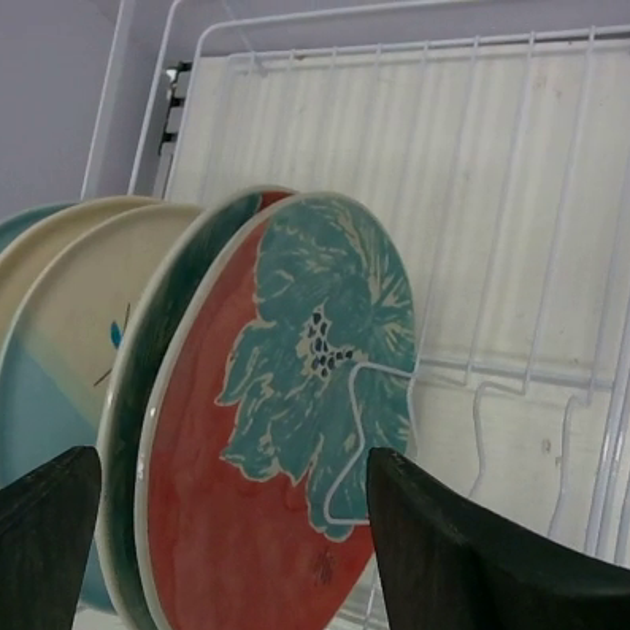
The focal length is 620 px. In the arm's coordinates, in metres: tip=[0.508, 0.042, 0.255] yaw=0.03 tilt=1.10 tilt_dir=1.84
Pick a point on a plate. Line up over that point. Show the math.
Plate: at (248, 570)
Spot straight below the gripper: (423, 477)
Offset right in the picture ≈ -0.050 m
Offset up in the picture ≈ -0.041 m
Picture right, in the arm's axes = (cos(yaw), sin(yaw)) = (cos(0.03), sin(0.03)) = (1.000, 0.030)
Picture up, in the arm's axes = (-sin(yaw), cos(yaw)) = (-0.030, 1.000)
Move = offset right × picture right + offset up × picture up = -0.050 × (1.000, 0.030) + (-0.041) × (-0.030, 1.000) = (-0.049, -0.043) m
Target = tip + move = (0.508, 0.042) + (-0.049, -0.043) = (0.459, -0.001) m
Length of the move = √((-0.049)² + (-0.043)²) = 0.065 m
Lined up before the move (within 0.02 m)? 0.065 ≥ 0.02, so no
